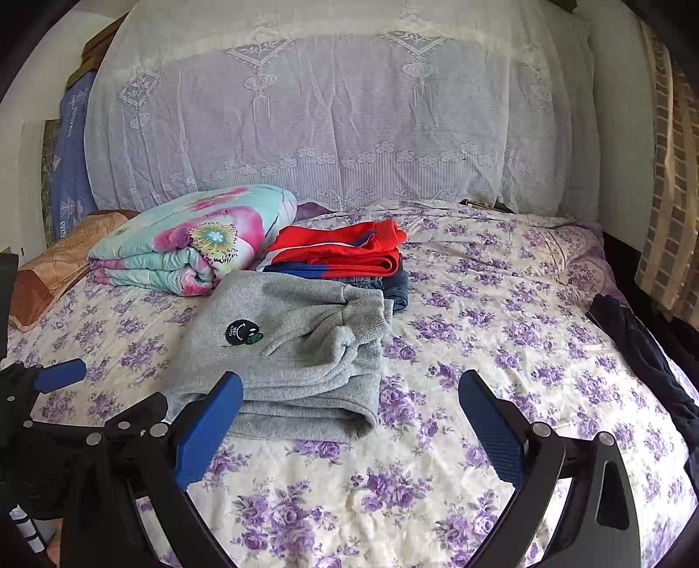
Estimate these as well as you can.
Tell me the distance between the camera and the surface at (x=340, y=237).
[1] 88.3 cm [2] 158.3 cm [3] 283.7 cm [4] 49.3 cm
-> 4
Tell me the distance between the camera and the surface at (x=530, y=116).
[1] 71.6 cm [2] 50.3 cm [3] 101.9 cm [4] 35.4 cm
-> 2
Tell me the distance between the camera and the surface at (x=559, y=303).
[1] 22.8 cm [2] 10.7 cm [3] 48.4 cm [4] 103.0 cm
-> 3
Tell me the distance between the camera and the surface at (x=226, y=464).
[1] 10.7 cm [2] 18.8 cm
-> 2
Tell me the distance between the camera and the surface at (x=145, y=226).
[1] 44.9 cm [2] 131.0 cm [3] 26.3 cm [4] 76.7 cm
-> 1
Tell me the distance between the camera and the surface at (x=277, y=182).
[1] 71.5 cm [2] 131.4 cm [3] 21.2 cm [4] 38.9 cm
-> 1
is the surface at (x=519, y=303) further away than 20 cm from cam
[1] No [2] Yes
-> 2
